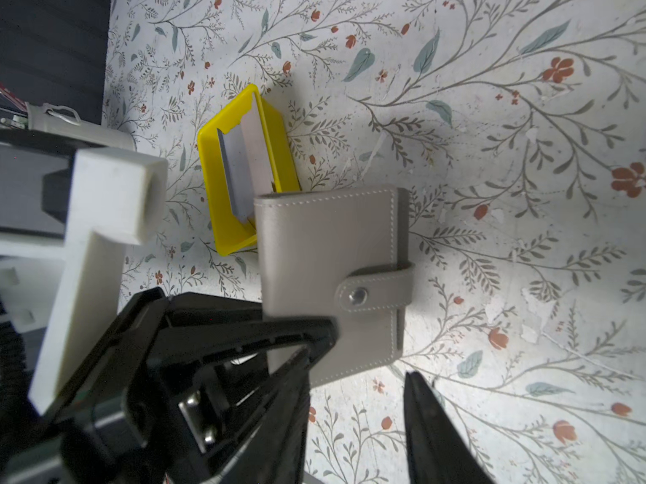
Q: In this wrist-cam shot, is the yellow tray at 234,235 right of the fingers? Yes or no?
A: No.
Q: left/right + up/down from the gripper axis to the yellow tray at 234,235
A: 114 mm to the left, 43 mm down.
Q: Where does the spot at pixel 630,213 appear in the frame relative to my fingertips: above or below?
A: Above.
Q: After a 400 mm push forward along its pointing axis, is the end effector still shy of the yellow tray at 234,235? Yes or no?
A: No.
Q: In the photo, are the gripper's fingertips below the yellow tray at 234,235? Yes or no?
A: Yes.
